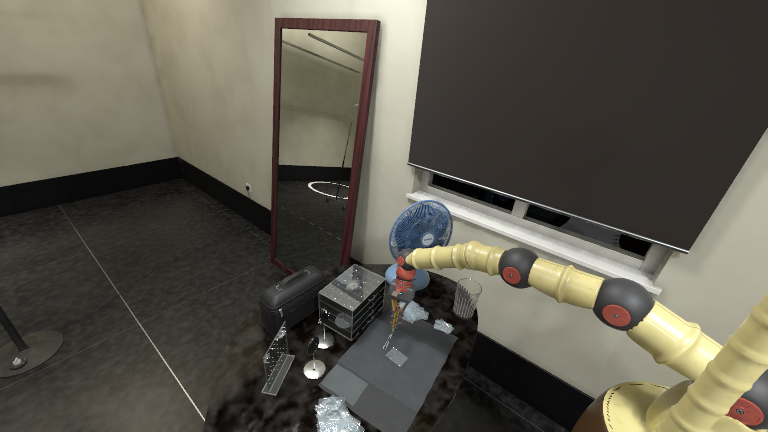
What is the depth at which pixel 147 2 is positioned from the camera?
3.289m

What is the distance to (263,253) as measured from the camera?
9.579 ft

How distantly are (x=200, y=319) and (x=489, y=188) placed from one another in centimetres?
209.4

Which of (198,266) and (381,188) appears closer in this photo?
(381,188)

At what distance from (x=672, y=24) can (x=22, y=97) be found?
4774 mm

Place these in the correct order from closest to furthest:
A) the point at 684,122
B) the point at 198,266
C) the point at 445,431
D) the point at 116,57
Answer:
the point at 684,122 → the point at 445,431 → the point at 198,266 → the point at 116,57

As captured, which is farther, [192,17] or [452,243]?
[192,17]

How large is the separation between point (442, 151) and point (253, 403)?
132.8cm

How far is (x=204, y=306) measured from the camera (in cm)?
229.5

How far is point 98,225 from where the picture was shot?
3119 millimetres

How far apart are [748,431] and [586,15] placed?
1.214 m

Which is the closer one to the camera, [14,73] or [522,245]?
[522,245]

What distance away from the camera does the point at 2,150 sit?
2979mm

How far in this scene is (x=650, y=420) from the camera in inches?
27.41

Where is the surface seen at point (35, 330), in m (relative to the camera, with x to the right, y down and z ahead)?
(-2.232, 0.733, 2.009)

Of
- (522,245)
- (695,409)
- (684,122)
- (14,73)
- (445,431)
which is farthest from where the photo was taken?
(14,73)

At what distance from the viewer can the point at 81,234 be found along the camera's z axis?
296.4cm

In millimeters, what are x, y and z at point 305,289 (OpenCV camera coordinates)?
(-308, 289, 1232)

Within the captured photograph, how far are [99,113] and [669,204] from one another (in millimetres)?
4837

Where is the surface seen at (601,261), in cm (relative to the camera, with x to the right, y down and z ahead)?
(96.1, 20.1, 138.6)

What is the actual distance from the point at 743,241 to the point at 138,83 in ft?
16.430

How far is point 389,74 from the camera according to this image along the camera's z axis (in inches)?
67.61

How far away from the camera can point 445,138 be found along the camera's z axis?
5.219ft
